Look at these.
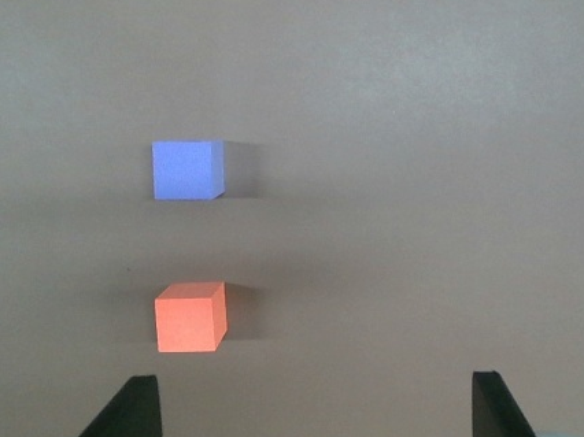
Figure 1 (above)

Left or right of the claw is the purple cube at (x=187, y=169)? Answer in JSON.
{"value": "left"}

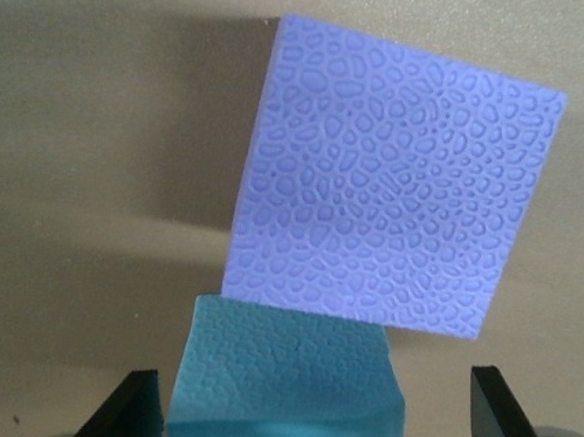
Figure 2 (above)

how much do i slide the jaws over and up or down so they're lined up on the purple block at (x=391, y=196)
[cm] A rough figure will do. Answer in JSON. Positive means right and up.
{"right_cm": 2, "up_cm": 7}

